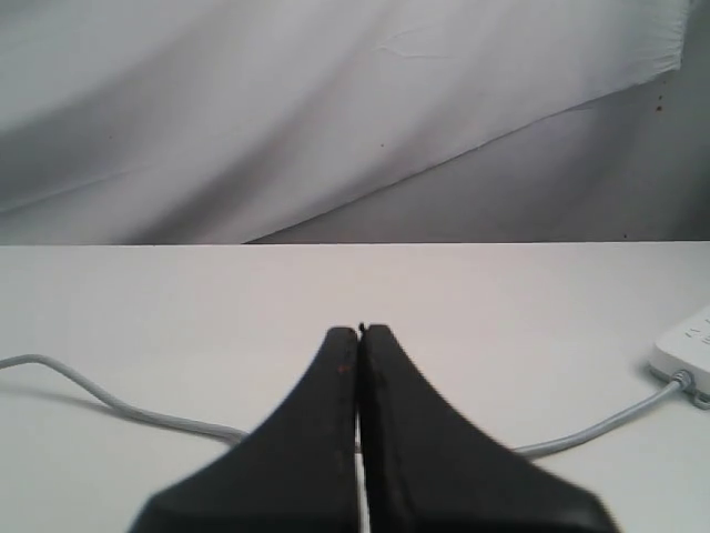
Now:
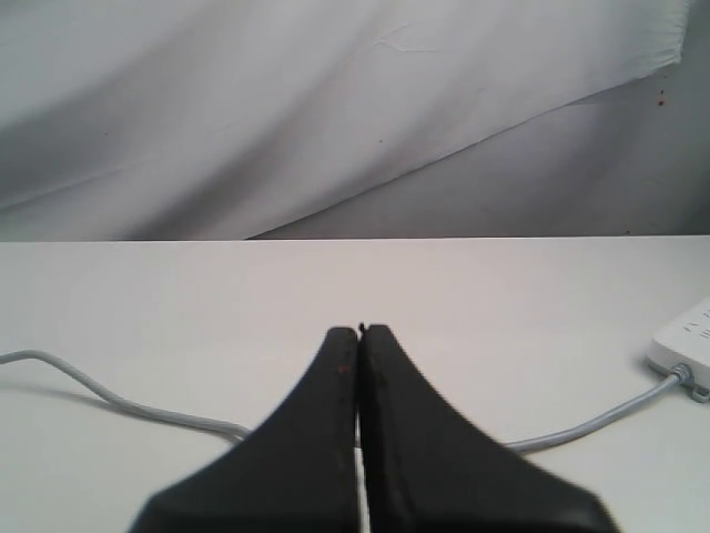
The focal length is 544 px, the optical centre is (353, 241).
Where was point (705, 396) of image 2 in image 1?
[706, 403]
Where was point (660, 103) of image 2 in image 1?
[658, 109]
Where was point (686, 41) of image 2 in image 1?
[686, 47]
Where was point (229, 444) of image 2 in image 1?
[228, 446]
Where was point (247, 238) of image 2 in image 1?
[247, 242]
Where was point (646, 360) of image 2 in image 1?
[647, 366]
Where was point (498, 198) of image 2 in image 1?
[498, 202]
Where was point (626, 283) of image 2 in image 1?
[627, 289]
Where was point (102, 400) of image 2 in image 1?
[104, 405]
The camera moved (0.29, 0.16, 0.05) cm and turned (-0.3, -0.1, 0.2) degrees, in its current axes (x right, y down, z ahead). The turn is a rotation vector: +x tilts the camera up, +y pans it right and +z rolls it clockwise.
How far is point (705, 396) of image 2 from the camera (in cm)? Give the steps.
In image 1: (706, 403)
Lens distortion: small
With the camera's turn undone = (706, 403) rotated by (0.3, 0.1, -0.2) degrees = (707, 399)
Parallax in y = 399 - 396 = 3 px, too small to triangulate
Depth by eye: about 44.5 cm
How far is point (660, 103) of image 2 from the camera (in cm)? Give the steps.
In image 1: (658, 109)
Lens distortion: small
With the camera's turn undone = (658, 109) rotated by (0.3, 0.1, -0.2) degrees = (659, 105)
Parallax in y = 105 - 103 = 2 px, too small to triangulate
Depth by eye: about 98.7 cm
